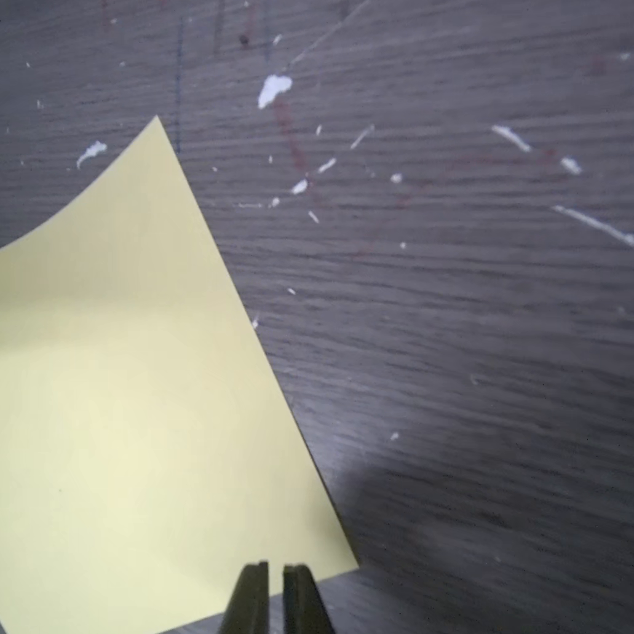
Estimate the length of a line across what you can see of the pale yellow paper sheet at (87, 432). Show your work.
Actual size ≈ 13.3 cm
Edges: (4, 247), (175, 627)
Size in pixels = √((175 - 4)² + (627 - 247)²) = 417 px
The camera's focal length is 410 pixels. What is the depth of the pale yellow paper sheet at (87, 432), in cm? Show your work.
Depth = focal length × actual size / size in pixels = 410 × 13.3 / 417 = 13.1 cm
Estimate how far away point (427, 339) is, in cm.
10.1
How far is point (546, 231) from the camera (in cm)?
8.9
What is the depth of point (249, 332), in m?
0.121
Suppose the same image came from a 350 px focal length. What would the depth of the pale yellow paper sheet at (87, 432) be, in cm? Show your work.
Depth = focal length × actual size / size in pixels = 350 × 13.3 / 417 = 11.2 cm
